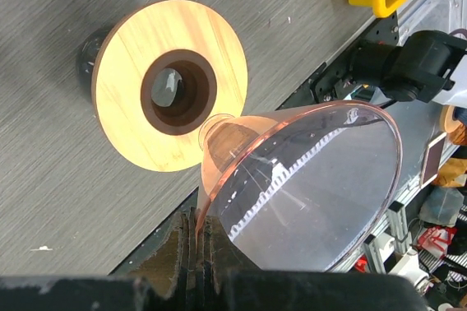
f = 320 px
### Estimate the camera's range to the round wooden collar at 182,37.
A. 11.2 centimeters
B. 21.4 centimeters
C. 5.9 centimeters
B

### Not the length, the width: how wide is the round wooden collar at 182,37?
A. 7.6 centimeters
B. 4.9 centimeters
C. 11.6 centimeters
C

